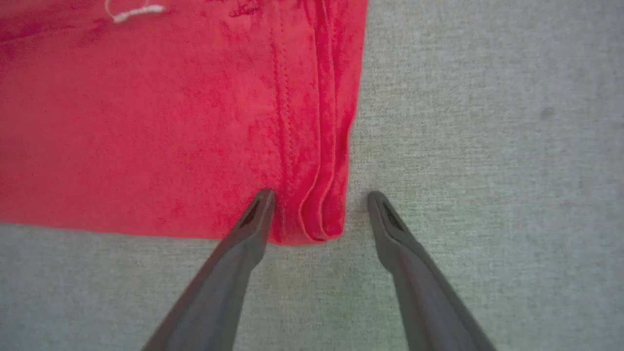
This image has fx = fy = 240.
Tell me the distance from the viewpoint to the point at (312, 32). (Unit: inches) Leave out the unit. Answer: 3.9
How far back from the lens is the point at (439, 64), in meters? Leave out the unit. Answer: 0.098
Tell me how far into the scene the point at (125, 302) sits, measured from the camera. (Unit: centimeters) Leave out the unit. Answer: 10.8
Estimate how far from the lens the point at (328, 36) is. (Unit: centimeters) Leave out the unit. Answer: 10.0
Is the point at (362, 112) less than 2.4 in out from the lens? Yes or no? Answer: no
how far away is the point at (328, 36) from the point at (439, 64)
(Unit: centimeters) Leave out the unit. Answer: 4.7
